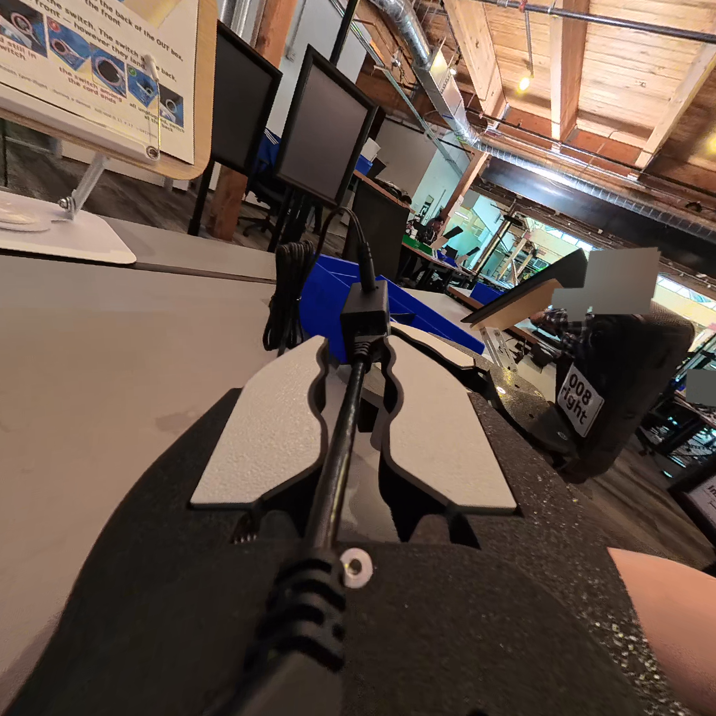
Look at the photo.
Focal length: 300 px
### Depth estimate for point (149, 461), please. (Unit: millimeters) Roughly is fine. Tell me briefly.
199mm.

### Give me the depth of point (232, 78). (Unit: millimeters) Roughly is fine. Answer in a sentence.
The depth is 859mm.

### How far away from the viewer does point (269, 174) sit in millimeters? Roughly is fine. Tell me briefly.
Close to 3305mm.

